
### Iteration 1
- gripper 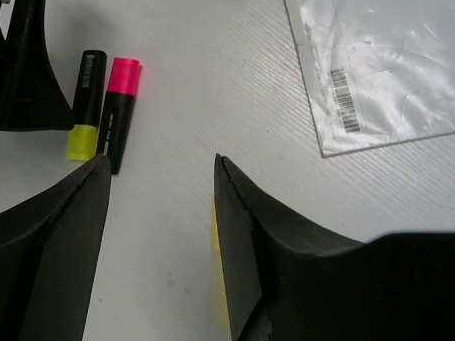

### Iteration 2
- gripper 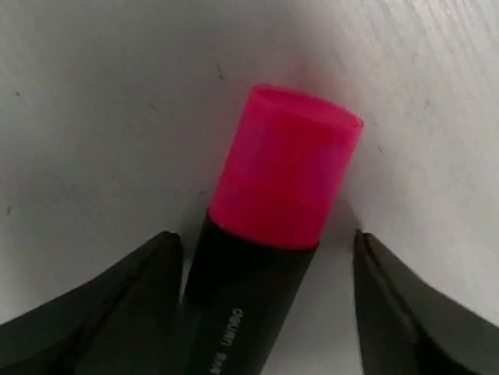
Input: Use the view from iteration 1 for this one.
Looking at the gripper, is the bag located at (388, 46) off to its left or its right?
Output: right
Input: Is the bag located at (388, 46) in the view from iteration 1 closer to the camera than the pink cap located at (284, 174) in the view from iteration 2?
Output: Nope
